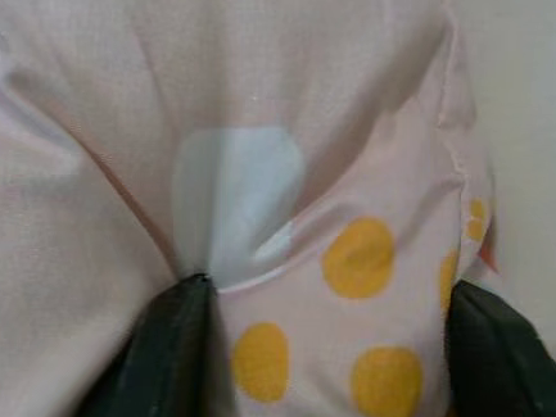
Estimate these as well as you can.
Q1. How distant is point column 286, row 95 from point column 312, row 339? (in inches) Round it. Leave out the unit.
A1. 2

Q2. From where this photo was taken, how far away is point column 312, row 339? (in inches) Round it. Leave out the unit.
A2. 4

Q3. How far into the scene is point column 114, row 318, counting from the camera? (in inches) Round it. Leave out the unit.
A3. 3

